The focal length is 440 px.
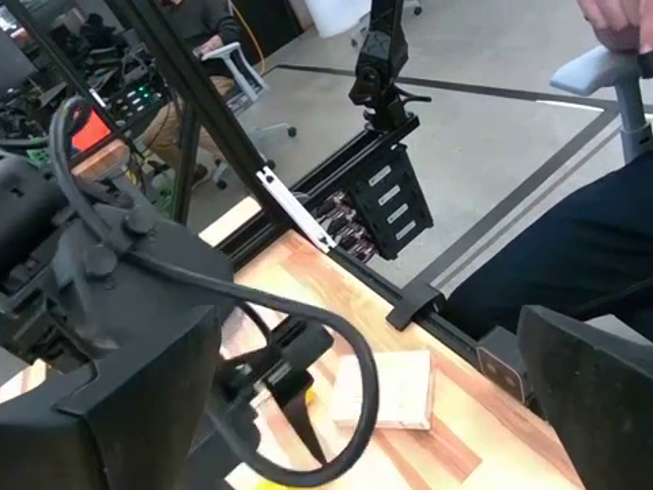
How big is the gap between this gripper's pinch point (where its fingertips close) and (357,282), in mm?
434

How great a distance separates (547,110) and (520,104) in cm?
18.2

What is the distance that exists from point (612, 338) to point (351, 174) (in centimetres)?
64.7

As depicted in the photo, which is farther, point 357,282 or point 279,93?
point 279,93

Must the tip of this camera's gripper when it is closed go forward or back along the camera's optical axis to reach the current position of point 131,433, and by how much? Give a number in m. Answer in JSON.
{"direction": "back", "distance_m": 0.041}

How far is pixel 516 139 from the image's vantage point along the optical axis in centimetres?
203.0

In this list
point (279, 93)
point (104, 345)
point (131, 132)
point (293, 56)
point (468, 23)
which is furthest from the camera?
point (293, 56)

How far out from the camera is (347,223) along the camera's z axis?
762 mm

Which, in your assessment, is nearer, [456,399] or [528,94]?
[456,399]

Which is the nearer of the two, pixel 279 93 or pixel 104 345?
pixel 104 345

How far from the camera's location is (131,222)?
19.3 centimetres

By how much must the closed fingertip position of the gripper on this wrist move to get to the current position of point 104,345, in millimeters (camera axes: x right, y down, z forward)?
(-101, 20, 67)

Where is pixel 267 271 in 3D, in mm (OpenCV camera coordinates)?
(-86, 39, 644)

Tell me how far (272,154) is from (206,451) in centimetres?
306.9

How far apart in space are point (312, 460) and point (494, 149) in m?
1.951

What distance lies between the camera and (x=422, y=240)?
1830mm

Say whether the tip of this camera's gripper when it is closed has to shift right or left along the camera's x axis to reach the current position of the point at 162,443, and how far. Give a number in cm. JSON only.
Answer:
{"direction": "left", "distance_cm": 4.1}

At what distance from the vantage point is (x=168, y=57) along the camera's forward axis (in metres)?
0.532

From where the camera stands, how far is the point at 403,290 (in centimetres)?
49.1

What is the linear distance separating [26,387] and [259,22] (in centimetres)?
471.3

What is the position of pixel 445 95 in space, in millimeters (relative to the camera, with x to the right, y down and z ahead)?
(721, -902, 2655)

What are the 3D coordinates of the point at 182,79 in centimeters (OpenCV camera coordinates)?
(-17.7, -20.4, 54.8)

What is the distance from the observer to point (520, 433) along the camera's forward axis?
0.334 metres

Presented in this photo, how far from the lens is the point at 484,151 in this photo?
81.52 inches

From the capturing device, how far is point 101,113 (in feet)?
5.833

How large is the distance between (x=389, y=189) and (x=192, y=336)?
2.254 feet

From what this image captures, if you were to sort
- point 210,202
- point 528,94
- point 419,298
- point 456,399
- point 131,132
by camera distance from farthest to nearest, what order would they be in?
point 210,202 → point 528,94 → point 131,132 → point 419,298 → point 456,399
